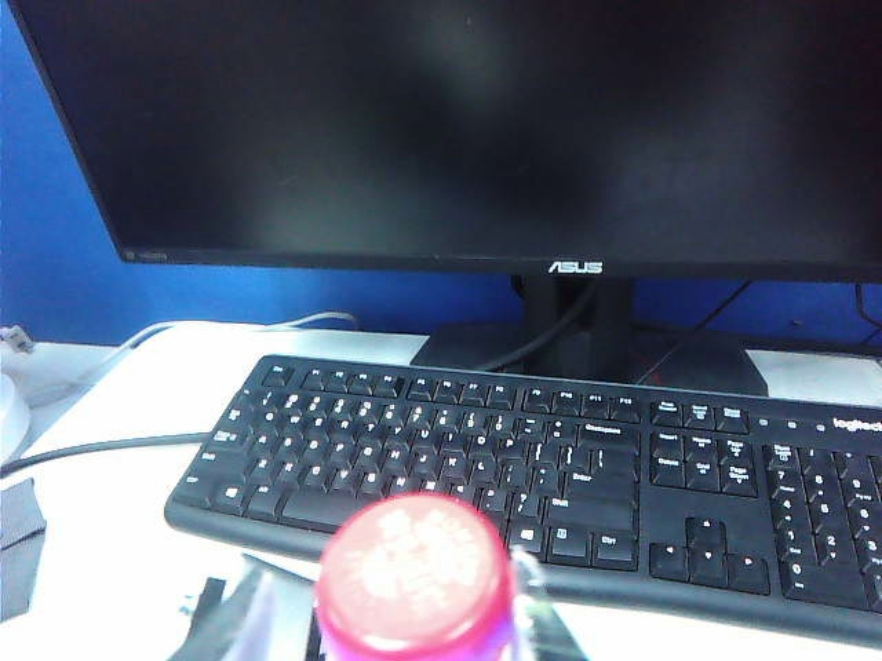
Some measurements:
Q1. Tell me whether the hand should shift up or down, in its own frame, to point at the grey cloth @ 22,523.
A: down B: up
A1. A

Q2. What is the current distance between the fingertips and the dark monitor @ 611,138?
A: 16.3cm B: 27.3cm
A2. B

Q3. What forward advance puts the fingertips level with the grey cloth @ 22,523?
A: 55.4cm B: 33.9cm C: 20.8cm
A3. C

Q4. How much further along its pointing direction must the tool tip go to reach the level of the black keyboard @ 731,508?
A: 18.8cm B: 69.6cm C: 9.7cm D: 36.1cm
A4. A

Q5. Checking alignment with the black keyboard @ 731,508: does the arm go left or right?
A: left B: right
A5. B

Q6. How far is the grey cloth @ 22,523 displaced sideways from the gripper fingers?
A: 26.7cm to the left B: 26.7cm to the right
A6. A

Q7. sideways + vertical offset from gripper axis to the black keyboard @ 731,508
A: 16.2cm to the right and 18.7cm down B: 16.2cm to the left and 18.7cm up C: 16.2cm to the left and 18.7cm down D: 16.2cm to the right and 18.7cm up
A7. A

